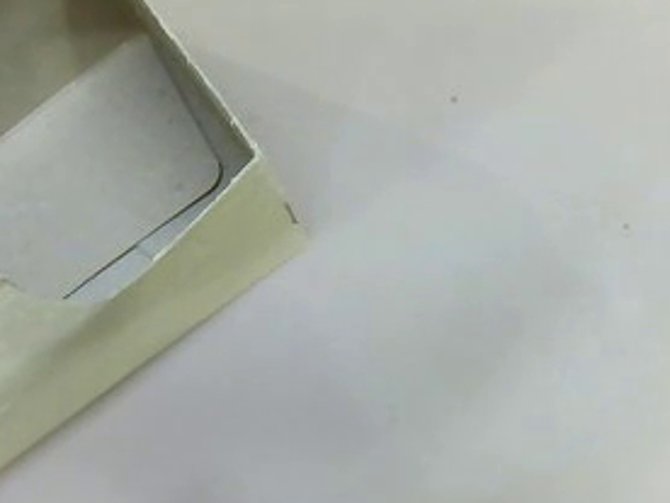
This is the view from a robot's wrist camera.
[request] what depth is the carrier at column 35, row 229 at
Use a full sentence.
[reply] The carrier at column 35, row 229 has a depth from the camera of 0.254m.
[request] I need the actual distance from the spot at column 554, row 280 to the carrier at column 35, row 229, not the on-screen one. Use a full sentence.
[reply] A string stretched from the spot at column 554, row 280 to the carrier at column 35, row 229 would measure 0.152m.
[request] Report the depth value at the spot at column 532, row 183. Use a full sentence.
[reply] In camera coordinates, the spot at column 532, row 183 has a depth of 0.243m.
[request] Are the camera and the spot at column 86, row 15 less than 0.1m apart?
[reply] no
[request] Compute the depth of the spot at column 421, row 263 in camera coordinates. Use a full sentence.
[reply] By my estimate, the spot at column 421, row 263 is 0.242m from the camera.
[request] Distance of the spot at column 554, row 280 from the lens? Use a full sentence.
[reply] The spot at column 554, row 280 appears at a camera distance of 0.238m.
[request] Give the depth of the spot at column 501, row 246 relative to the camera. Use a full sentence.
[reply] The spot at column 501, row 246 appears at a camera distance of 0.241m.
